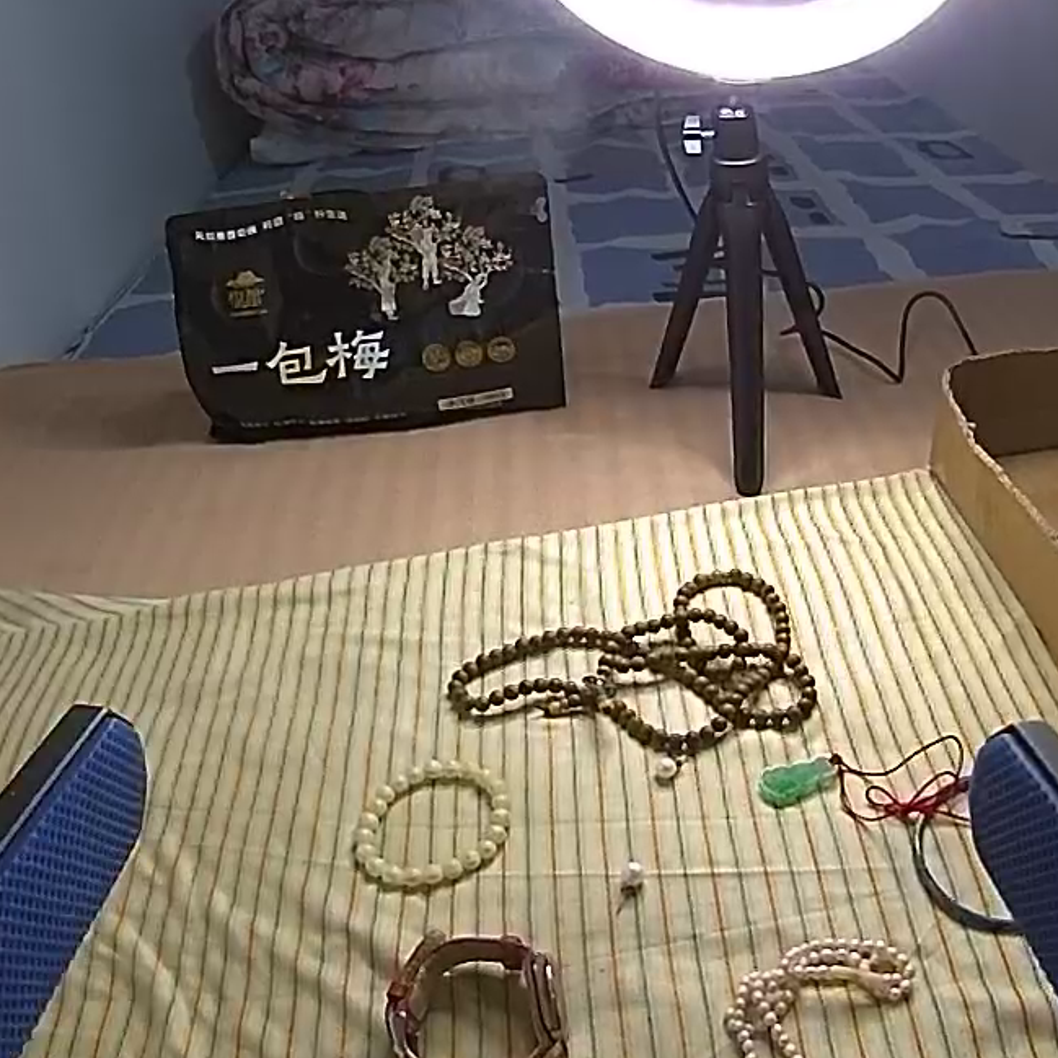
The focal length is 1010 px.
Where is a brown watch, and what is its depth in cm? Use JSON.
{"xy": [413, 993], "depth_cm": 28.5}
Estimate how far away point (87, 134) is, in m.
0.889
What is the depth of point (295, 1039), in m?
0.285
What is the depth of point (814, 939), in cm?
30.0
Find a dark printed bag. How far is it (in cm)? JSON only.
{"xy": [341, 308], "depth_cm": 59.6}
